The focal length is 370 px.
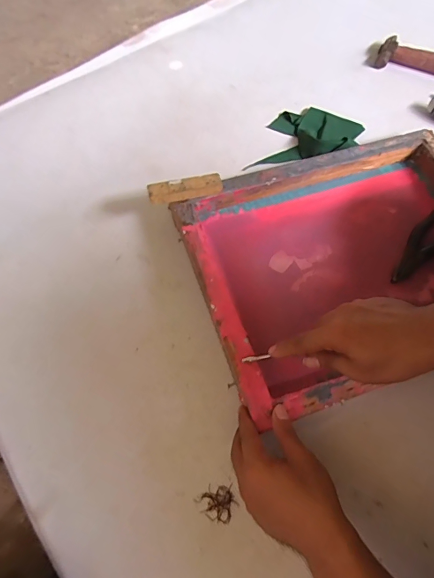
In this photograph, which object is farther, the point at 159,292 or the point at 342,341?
the point at 159,292

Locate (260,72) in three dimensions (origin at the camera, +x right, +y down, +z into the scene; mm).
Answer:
(84, -421, 726)

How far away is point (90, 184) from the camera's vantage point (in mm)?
613

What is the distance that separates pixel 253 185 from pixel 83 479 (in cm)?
44.8

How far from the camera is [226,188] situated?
21.72 inches

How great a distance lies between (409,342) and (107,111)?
0.619m

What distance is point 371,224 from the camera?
582mm

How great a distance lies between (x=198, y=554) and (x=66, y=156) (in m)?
0.610

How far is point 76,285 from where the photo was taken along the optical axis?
54.1cm

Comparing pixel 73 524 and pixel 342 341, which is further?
pixel 73 524

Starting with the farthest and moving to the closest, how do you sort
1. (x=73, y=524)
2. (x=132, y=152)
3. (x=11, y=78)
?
(x=11, y=78), (x=132, y=152), (x=73, y=524)

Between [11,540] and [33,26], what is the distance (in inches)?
38.46

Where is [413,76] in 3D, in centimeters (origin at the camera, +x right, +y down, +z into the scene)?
(36.8, -40.0, 70.1)

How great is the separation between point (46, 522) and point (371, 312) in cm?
42.0

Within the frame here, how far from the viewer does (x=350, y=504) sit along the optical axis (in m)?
0.418

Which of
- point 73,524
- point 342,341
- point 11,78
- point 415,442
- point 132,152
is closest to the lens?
point 342,341

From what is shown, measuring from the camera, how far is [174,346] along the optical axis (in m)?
0.507

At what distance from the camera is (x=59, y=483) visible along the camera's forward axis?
16.99 inches

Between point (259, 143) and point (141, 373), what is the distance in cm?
44.3

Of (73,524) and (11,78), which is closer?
(73,524)

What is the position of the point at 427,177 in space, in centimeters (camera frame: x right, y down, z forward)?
(34.2, -18.1, 60.6)

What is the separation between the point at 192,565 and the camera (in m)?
0.405

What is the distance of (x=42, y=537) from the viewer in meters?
0.420
